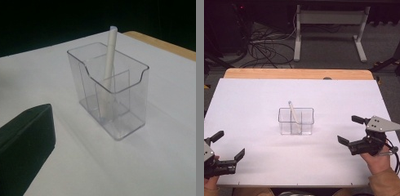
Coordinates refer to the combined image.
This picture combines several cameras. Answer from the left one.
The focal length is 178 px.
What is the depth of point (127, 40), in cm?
62.0
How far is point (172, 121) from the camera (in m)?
0.296
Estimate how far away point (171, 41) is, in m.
1.693
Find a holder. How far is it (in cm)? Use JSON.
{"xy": [112, 94], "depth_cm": 21.0}
